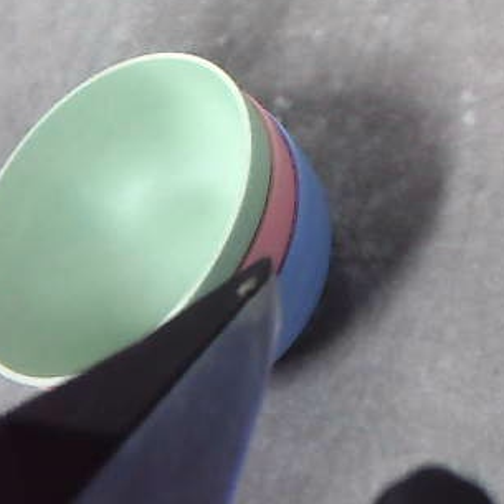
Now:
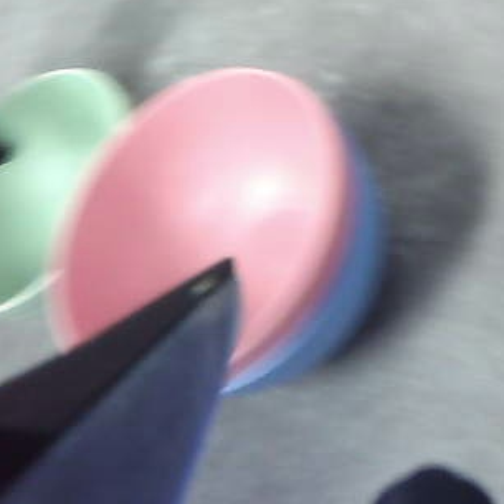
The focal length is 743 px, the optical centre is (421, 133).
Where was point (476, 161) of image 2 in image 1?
[423, 176]
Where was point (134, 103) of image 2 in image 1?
hidden
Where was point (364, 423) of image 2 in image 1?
[310, 446]
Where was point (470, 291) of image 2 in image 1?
[416, 306]
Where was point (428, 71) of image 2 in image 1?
[376, 91]
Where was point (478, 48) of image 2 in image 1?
[424, 66]
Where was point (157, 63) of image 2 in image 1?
hidden
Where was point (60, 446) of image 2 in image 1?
on the gripper
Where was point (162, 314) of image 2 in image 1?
on the gripper
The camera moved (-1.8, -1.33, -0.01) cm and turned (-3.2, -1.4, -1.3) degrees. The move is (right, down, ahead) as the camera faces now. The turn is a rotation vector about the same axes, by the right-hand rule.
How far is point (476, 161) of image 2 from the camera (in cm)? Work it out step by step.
Match in image 1: (423, 176)
Lens distortion: small
Without the rotation = (423, 176) rotated by (3.2, 1.4, 1.3) degrees = (441, 135)
Disparity in x = 441 - 476 = -35 px
Pixels from centre = 441 - 421 = 20 px
Depth = (focal length * move right - pixels from centre * move ahead) / disparity = (743 * (-1.8) - 20 * (-0.01)) / (-35) = (-1337.4 - (-0.2)) / (-35) = -1337.2 / (-35) = 38.2 cm
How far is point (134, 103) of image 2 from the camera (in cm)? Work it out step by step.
Match in image 1: hidden, so can't triangulate
Depth ≈ 51.7 cm
